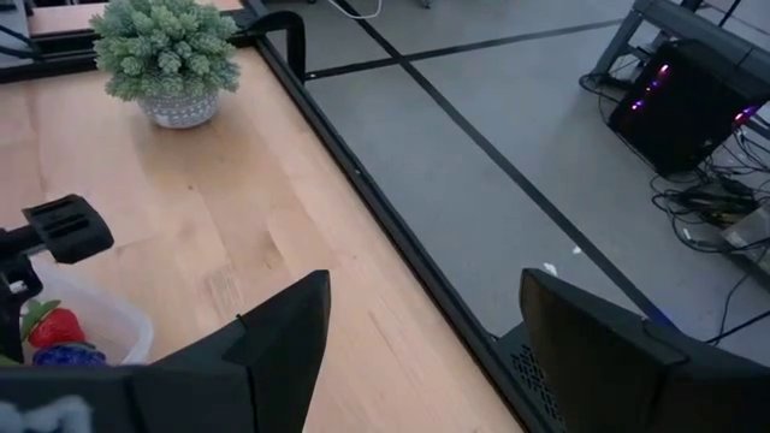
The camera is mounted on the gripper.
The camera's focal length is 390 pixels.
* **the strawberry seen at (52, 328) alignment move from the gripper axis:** left: 10.6 inches / down: 5.1 inches
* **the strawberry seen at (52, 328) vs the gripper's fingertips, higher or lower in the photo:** lower
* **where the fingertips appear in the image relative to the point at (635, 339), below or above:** above
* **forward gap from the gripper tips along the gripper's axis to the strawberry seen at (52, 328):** 6.0 inches
